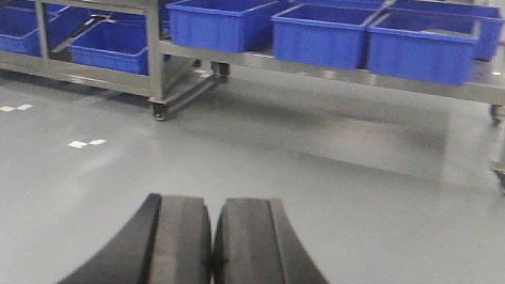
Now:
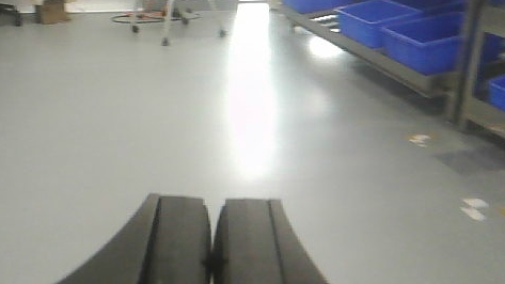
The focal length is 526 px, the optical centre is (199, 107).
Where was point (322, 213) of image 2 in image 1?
[187, 179]
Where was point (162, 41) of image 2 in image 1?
hidden
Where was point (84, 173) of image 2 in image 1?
out of view
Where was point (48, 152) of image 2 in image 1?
out of view
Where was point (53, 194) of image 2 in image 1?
out of view
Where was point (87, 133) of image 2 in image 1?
out of view
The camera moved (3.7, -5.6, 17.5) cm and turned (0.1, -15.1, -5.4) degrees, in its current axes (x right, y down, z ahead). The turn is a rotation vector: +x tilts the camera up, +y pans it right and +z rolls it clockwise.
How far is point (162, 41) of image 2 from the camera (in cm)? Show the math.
Same point in image 1: hidden, so can't triangulate
Depth by eye ≈ 379.0 cm
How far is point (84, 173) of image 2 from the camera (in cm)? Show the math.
Same point in image 1: out of view, so can't triangulate
Depth by eye ≈ 201.0 cm
